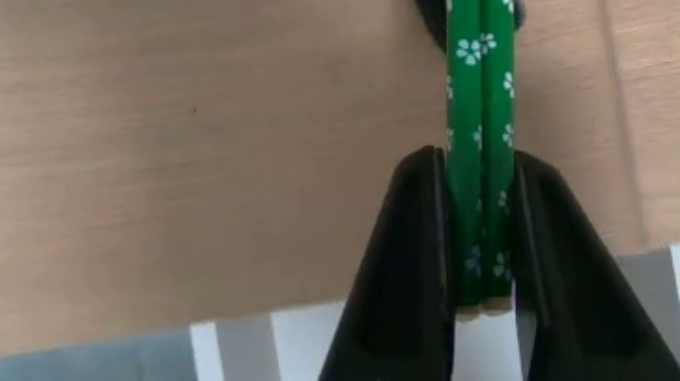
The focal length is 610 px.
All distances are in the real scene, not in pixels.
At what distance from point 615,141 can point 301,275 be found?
0.09 m

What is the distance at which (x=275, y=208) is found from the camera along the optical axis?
6.12 inches

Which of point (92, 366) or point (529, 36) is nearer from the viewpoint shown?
point (529, 36)

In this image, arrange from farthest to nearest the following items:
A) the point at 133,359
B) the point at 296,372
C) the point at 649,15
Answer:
1. the point at 133,359
2. the point at 296,372
3. the point at 649,15

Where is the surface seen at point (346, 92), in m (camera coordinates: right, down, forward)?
(0.002, -0.025, 0.155)

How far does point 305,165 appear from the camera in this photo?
6.11 inches

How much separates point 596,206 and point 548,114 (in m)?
0.03

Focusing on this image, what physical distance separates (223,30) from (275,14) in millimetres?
14

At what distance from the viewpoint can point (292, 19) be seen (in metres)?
0.16

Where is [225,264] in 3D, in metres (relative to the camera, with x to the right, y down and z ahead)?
(-0.028, 0.018, 0.157)

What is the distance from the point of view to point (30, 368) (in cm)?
100.3

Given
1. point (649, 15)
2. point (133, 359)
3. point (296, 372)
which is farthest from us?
point (133, 359)

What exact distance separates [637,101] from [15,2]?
0.16 m

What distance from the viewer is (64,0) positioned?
16.8 centimetres

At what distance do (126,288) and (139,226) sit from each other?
16 millimetres

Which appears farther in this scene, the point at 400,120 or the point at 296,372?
the point at 296,372

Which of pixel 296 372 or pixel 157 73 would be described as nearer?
pixel 157 73

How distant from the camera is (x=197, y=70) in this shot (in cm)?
16.2

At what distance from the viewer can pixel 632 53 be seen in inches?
5.70

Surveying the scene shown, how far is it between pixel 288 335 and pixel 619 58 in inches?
18.82

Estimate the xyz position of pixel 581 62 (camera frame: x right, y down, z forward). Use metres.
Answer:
(0.062, -0.033, 0.147)

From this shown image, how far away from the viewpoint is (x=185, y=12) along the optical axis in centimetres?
16.4

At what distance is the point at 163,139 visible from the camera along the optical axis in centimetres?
16.2
